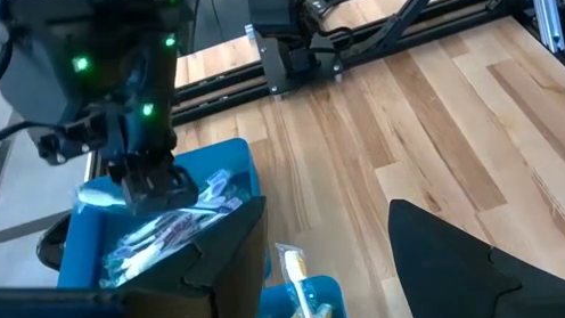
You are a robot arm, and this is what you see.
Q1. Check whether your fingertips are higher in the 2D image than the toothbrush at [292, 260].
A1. yes

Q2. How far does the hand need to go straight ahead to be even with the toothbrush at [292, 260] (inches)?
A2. 8.4 in

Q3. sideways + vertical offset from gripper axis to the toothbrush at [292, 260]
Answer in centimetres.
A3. left 1.5 cm, down 16.7 cm

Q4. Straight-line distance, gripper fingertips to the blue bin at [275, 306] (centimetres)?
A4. 32.7 cm

